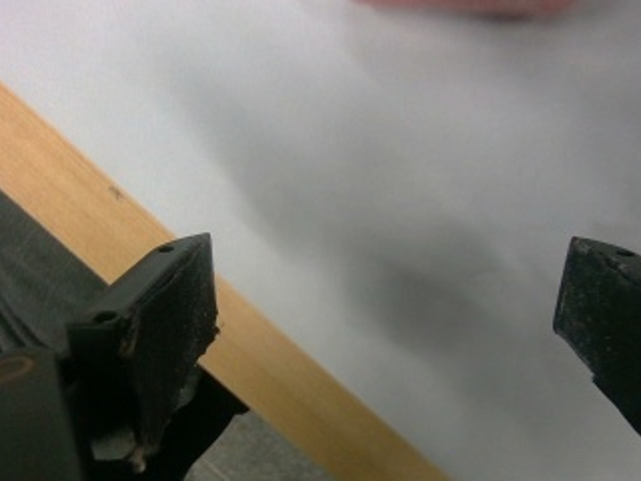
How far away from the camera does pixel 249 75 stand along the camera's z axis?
0.407 ft

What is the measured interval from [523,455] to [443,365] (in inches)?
1.74

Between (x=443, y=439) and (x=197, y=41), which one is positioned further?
(x=443, y=439)

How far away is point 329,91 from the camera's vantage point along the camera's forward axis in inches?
4.77

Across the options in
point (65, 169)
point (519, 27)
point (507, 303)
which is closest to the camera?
point (519, 27)

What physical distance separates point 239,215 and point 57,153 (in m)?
0.072

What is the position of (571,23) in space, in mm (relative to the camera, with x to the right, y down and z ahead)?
(63, -55, 105)

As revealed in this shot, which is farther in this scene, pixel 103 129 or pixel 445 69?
pixel 103 129

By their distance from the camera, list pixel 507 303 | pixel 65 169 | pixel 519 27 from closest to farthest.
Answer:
1. pixel 519 27
2. pixel 507 303
3. pixel 65 169

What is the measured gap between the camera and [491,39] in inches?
4.33

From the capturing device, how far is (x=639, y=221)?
11.6cm

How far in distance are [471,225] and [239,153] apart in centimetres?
7.2

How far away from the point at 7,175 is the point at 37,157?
1.5 centimetres

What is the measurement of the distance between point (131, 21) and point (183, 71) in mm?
20

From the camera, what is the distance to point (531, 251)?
124 millimetres

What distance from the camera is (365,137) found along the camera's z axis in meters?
0.123

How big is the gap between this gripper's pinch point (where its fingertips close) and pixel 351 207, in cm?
2.5

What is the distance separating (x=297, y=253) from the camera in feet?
0.451

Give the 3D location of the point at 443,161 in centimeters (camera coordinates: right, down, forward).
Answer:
(3.5, -2.2, 12.1)

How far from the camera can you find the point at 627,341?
71 mm

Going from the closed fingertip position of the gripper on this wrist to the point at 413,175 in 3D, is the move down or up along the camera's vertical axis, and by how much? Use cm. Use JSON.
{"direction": "up", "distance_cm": 2.5}

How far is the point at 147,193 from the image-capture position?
0.141 meters

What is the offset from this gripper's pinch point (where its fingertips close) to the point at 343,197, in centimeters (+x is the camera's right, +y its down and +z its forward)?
(-0.7, -1.9, 1.8)

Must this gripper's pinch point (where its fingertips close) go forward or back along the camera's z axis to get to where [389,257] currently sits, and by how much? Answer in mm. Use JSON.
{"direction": "forward", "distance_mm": 21}

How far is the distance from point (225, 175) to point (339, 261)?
0.143ft

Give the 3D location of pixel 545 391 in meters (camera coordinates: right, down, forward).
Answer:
(0.073, 0.049, 0.136)

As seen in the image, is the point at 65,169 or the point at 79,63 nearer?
the point at 79,63
